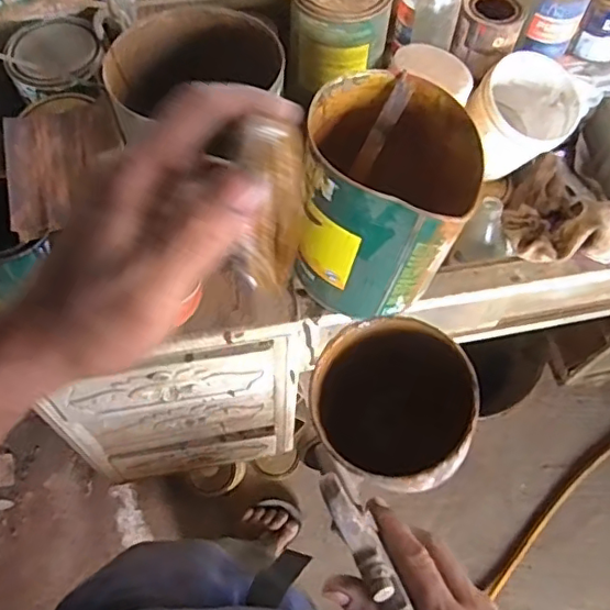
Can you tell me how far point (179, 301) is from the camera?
251 mm

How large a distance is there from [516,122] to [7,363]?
28.30 inches

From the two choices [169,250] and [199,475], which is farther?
[199,475]

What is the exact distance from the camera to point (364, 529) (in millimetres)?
359

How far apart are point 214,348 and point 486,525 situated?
3.083ft

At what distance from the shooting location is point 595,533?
1348mm

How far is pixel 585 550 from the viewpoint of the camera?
1.34 meters

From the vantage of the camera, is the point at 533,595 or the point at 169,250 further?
the point at 533,595

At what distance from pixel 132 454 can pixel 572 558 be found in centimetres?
96.7

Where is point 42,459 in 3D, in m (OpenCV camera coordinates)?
(-0.569, 0.334, 1.351)

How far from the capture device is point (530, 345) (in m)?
1.12

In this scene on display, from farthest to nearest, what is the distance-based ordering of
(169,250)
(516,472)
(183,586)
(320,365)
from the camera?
(516,472)
(183,586)
(320,365)
(169,250)

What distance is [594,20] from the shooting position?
71.6 cm

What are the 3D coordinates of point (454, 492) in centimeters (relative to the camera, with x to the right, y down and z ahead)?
(31.9, 40.0, 135.4)

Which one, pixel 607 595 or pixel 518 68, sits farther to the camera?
pixel 607 595

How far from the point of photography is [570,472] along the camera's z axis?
1.38m

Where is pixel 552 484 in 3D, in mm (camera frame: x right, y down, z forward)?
(539, 389, 1382)

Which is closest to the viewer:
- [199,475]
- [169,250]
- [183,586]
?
[169,250]

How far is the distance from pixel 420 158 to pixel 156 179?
0.41 m

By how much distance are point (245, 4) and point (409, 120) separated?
210 mm

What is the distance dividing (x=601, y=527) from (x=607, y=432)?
197 mm

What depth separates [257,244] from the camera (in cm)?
25.4

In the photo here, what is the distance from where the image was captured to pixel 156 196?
0.25m
